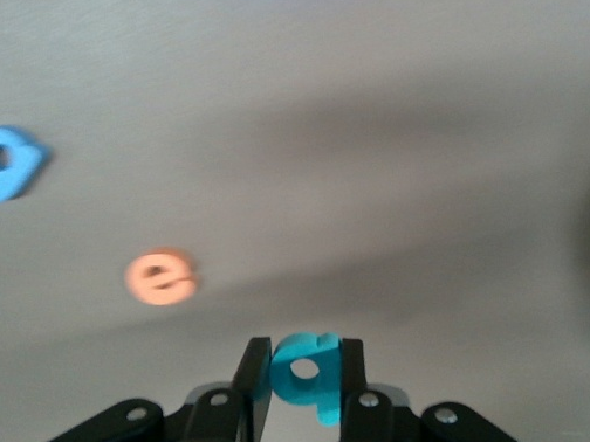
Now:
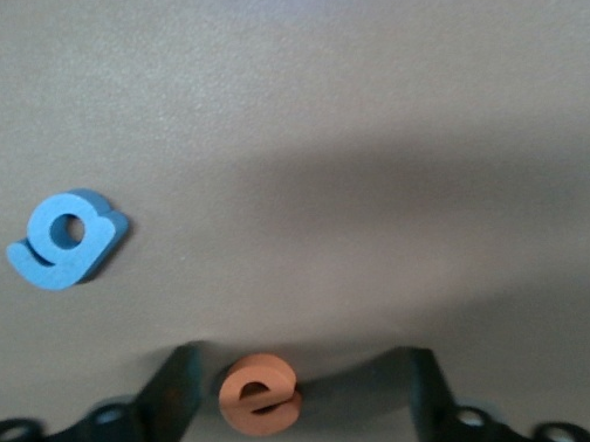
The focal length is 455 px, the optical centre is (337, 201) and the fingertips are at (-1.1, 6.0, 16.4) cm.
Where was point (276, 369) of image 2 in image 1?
[177, 256]
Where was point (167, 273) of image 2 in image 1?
[85, 189]
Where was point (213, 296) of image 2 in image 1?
[123, 205]
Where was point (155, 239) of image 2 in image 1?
[72, 163]
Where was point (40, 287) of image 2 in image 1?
out of view
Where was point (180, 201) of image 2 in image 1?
[89, 134]
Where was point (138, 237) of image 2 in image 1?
[58, 162]
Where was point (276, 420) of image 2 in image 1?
[175, 292]
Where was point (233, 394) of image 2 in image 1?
[138, 275]
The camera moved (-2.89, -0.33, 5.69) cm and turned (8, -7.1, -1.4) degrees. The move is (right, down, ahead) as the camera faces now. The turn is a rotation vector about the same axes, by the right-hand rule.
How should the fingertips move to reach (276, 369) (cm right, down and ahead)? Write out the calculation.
In image 1: (177, 256)
Lens distortion: small
With the camera's turn undone = (177, 256) rotated by (-8, 7.1, 1.4) degrees = (233, 316)
Parallax in y = 316 - 369 = -53 px
Pixels from centre = 316 - 201 = 115 px
Depth = (focal length * move down - pixels from centre * move ahead) / parallax = (455 * (-0.33) - 115 * 5.69) / (-53) = (-150.15 - 654.35) / (-53) = -804.5 / (-53) = 15.2 cm
Right of the camera = (x - centre x) * depth / focal length = (276 - 337) * 15.2 / 455 = -2.0 cm
Down from the camera = (y - centre y) * depth / focal length = (369 - 201) * 15.2 / 455 = 5.6 cm
Offset = (right, down, depth) - fingertips = (-2.0, 5.6, 15.2) - (-1.1, 6.0, 16.4) = (-0.9, -0.4, -1.2) cm
If I closed now, would that point be between the fingertips? yes
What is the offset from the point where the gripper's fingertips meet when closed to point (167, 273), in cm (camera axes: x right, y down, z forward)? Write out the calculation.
In image 1: (85, 189)
Lens distortion: small
With the camera's turn undone = (85, 189) rotated by (-8, 7.1, 1.4) degrees = (153, 246)
Parallax in y = 246 - 273 = -27 px
Pixels from centre = 246 - 201 = 45 px
Depth = (focal length * move down - pixels from centre * move ahead) / parallax = (455 * (-0.33) - 45 * 5.69) / (-27) = (-150.15 - 256.05) / (-27) = -406.2 / (-27) = 15.0 cm
Right of the camera = (x - centre x) * depth / focal length = (167 - 337) * 15.0 / 455 = -5.6 cm
Down from the camera = (y - centre y) * depth / focal length = (273 - 201) * 15.0 / 455 = 2.4 cm
Offset = (right, down, depth) - fingertips = (-5.6, 2.4, 15.0) - (-1.1, 6.0, 16.4) = (-4.5, -3.6, -1.4) cm
If I closed now, would that point be between the fingertips? no
